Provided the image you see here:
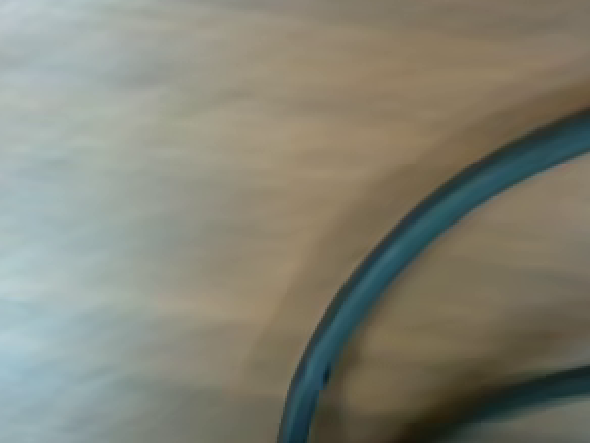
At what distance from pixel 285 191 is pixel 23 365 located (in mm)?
51

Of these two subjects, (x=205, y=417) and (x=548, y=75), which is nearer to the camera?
(x=548, y=75)

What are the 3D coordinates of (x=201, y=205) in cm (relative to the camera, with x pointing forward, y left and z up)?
(8.3, 1.2, 0.2)

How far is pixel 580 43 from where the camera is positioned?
0.069 metres

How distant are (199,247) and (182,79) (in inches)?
0.85

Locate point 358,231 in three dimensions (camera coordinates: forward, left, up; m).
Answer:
(0.081, -0.008, -0.001)

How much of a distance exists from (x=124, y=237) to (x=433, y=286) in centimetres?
4.1

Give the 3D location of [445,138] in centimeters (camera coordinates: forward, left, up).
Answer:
(7.5, -1.7, 0.9)

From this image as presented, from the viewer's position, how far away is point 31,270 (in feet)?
0.296

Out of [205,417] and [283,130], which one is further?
[205,417]

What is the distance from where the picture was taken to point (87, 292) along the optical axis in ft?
0.298

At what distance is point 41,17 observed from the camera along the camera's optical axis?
0.246 feet

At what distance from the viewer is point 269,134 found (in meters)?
0.077

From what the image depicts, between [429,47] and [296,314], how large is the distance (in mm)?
38

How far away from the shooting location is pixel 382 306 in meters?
0.085

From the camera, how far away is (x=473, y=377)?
88 millimetres

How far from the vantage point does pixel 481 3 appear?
0.224ft

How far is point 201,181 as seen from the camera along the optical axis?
8.1 centimetres

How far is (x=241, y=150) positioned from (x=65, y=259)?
0.030 metres
